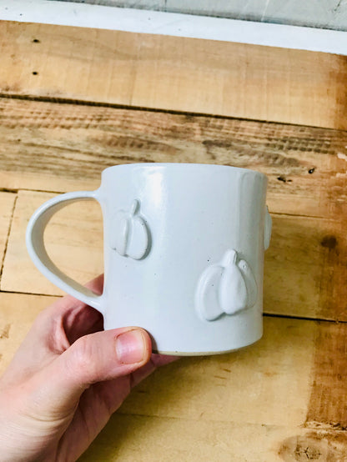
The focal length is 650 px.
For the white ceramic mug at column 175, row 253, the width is 3.9 inches.
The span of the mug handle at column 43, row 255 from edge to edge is 1.9 inches.
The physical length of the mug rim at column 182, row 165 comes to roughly 3.2 inches.
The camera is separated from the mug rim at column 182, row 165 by 13.0 inches.
